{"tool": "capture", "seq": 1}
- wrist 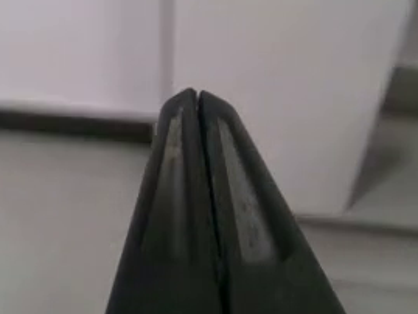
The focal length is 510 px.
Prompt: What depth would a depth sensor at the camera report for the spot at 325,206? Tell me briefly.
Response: 25.8 inches.

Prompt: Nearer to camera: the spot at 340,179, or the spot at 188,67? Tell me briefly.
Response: I'd say the spot at 188,67.

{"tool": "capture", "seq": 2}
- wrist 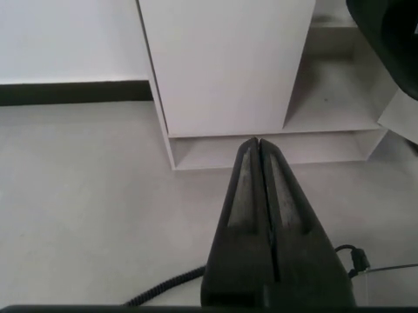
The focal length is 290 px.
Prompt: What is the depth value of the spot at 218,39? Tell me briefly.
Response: 16.7 inches or so.

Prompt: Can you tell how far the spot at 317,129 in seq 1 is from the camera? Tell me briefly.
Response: The depth is 22.8 inches.

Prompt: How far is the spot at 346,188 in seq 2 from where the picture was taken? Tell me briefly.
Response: It's 25.0 inches away.

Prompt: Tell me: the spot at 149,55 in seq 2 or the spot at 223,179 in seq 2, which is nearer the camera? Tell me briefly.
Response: The spot at 149,55 in seq 2.

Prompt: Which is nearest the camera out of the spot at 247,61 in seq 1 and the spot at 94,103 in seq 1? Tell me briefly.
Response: Pretty sure it's the spot at 247,61 in seq 1.

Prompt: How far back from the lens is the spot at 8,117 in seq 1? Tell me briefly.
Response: Somewhere near 34.8 inches.

